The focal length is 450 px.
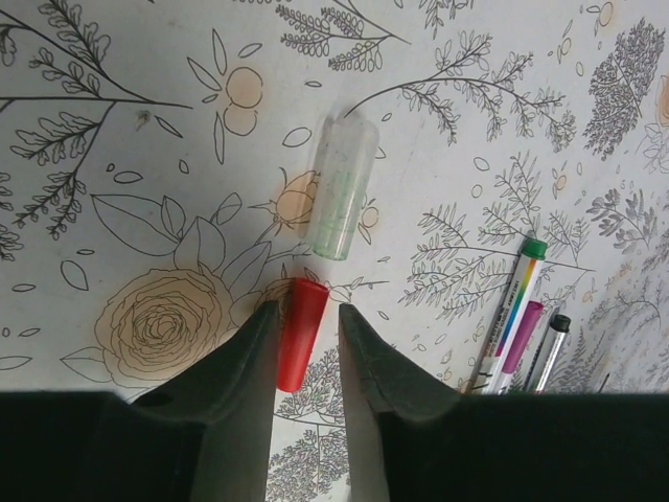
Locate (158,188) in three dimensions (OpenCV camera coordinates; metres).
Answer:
(-0.046, -0.016, 0.114)

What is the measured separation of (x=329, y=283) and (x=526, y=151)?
106 mm

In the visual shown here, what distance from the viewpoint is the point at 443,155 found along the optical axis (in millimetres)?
168

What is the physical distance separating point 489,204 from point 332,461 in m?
0.136

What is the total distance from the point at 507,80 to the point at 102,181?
0.146 metres

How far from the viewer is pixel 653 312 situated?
15.04 inches

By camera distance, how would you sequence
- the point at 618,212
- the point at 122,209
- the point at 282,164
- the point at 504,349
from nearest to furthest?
the point at 122,209, the point at 282,164, the point at 504,349, the point at 618,212

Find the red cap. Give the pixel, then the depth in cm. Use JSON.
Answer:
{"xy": [302, 336], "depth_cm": 15.2}

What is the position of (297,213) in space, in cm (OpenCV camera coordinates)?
(-1.2, -1.2, 14.1)

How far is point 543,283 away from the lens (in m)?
0.252

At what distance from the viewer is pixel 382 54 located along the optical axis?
13.7 centimetres

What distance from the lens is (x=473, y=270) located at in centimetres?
20.9

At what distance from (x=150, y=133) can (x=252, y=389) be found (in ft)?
0.218

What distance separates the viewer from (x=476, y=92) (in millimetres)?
165

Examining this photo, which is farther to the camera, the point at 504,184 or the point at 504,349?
the point at 504,349

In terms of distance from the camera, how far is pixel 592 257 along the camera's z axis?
274 millimetres

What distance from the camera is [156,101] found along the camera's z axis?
0.348 ft

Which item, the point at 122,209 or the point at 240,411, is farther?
the point at 122,209
